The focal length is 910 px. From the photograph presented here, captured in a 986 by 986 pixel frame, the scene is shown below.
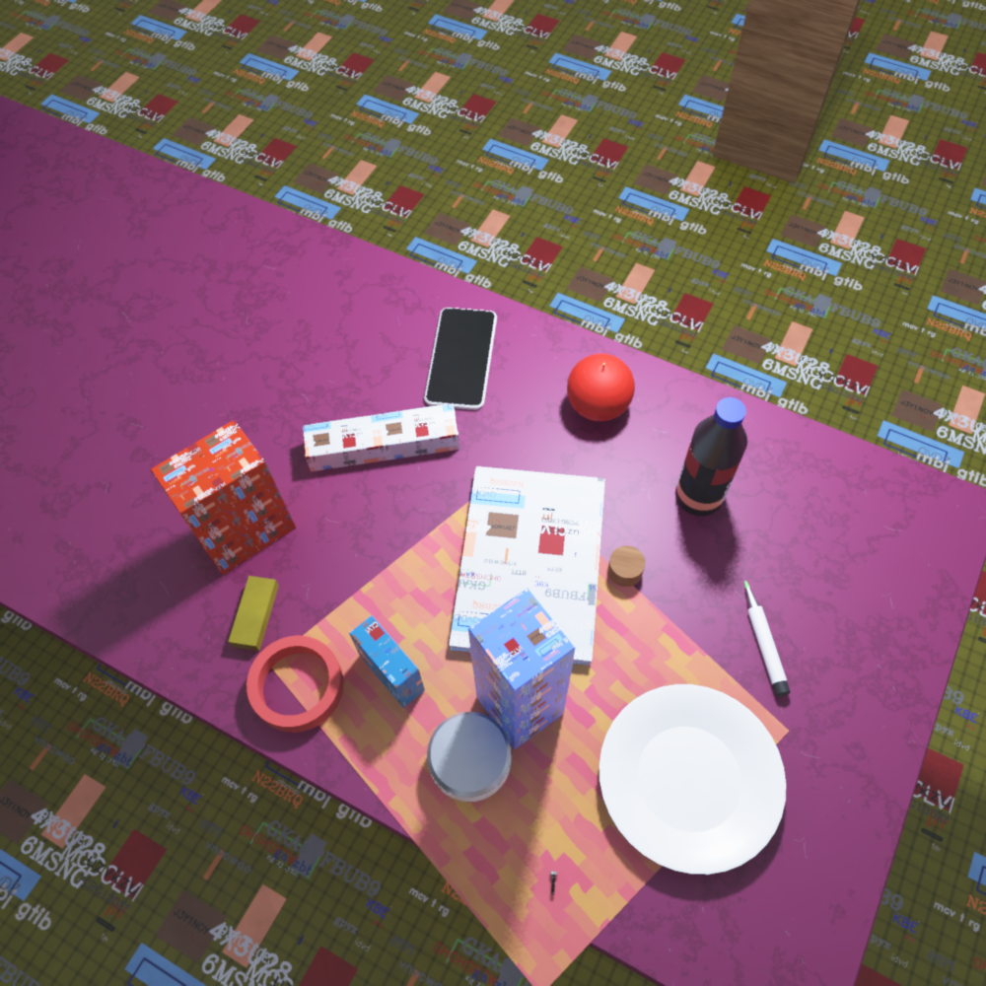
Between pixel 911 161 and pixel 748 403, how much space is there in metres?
1.550

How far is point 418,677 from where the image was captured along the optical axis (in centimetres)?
94.2

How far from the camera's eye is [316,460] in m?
1.102

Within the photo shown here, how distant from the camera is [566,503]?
1.075 m

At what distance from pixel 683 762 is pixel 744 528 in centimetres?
28.7

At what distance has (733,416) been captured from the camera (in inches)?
36.67

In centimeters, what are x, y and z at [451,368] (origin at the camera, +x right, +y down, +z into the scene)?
(-5.4, -16.1, 118.3)

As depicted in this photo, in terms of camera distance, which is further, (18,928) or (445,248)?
(445,248)

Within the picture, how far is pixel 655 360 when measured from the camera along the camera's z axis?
1192 millimetres

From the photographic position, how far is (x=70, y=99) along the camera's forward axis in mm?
2490

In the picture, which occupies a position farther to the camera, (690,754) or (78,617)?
(78,617)

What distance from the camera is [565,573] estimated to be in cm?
103.3

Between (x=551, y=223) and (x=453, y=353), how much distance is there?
1162 mm

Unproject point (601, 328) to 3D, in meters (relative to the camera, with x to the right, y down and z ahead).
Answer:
(0.248, -0.373, 2.077)

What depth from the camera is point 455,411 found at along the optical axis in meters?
1.160

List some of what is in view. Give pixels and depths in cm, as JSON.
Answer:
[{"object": "marker", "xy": [766, 645], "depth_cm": 98.9}, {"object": "box", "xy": [521, 667], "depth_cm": 77.8}]

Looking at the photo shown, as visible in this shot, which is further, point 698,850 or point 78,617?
point 78,617

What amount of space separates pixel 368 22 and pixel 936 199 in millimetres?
1623
